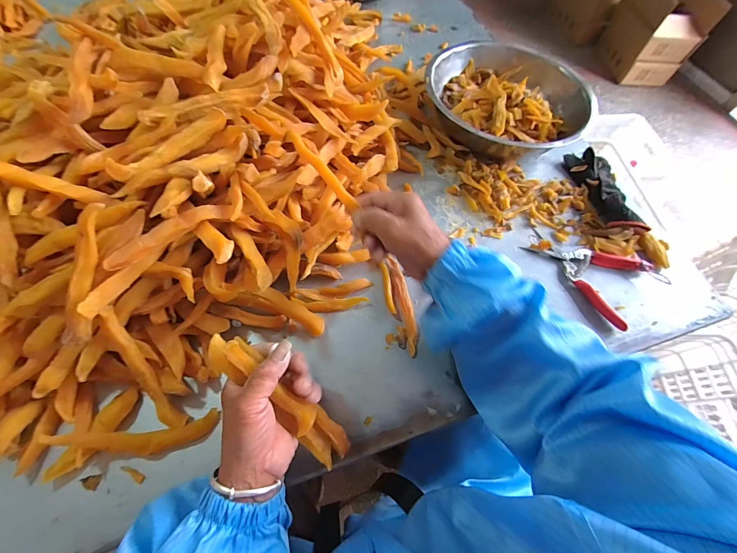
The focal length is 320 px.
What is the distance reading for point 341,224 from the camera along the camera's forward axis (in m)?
0.422

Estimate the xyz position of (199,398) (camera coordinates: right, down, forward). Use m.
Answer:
(-0.202, 0.146, 0.383)

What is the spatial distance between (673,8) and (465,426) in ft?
8.660

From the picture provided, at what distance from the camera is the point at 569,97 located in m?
0.582

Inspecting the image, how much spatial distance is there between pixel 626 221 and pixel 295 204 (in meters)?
0.512

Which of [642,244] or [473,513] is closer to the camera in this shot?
[473,513]

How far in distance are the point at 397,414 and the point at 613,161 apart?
0.996m

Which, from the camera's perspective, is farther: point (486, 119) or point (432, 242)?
point (486, 119)

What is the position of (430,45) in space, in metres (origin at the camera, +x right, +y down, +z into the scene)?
(0.148, -0.549, 0.759)

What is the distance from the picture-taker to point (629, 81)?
6.800ft

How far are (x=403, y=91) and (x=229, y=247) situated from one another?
500 mm

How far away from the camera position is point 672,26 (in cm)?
181.4

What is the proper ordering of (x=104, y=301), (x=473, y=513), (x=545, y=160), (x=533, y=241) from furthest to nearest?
(x=545, y=160), (x=533, y=241), (x=104, y=301), (x=473, y=513)

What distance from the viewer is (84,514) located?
0.327 m

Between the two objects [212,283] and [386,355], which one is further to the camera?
[386,355]

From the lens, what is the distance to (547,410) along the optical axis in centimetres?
28.6

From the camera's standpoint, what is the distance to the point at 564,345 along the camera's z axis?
0.287 m

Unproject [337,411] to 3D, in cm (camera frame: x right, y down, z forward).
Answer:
(-3.8, 16.4, 38.9)

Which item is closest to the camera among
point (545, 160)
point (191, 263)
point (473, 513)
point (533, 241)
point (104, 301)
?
point (473, 513)

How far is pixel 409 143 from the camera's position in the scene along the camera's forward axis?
58.6 cm

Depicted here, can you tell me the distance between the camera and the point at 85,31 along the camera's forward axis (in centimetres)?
37.9

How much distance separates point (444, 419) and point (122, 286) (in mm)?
384

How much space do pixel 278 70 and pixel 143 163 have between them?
0.695 feet
